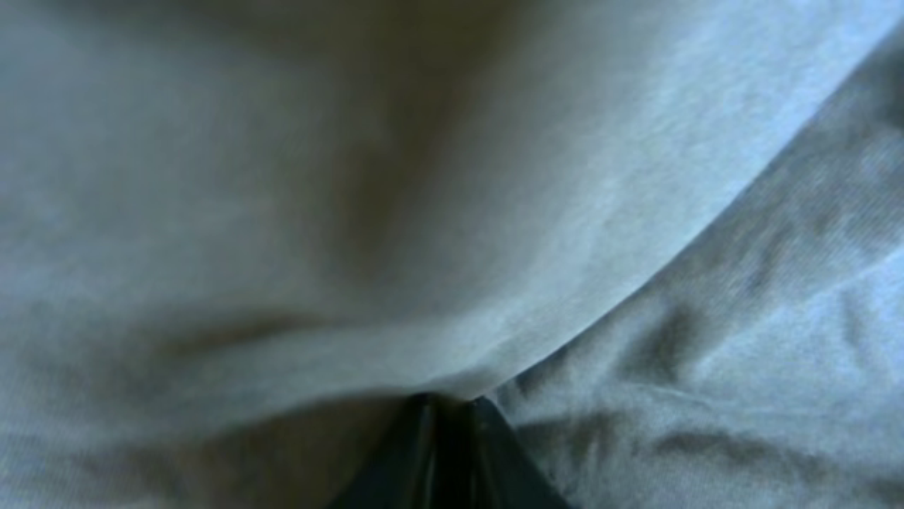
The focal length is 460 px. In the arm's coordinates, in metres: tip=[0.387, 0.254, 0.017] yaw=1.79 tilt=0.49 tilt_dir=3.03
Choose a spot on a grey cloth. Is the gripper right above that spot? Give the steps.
Grey cloth: at (343, 195)
Where the gripper would land: (446, 414)
Offset right in the image ~ -0.022 m
Offset up in the image ~ 0.046 m
Image right, in the arm's axes = (cos(yaw), sin(yaw)) = (cos(1.79), sin(1.79)) = (-0.217, 0.976)
Image up, in the arm's axes = (-sin(yaw), cos(yaw)) = (-0.976, -0.217)
Move = offset right * image right + offset up * image up = -0.022 * (-0.217, 0.976) + 0.046 * (-0.976, -0.217) = (-0.040, -0.031) m
Target = tip + move = (0.387, 0.254) + (-0.040, -0.031) = (0.347, 0.223) m
Distance to move = sqrt((-0.040)**2 + (-0.031)**2) = 0.051 m
Lined up (within 0.02 m)? 0.051 >= 0.02, so no
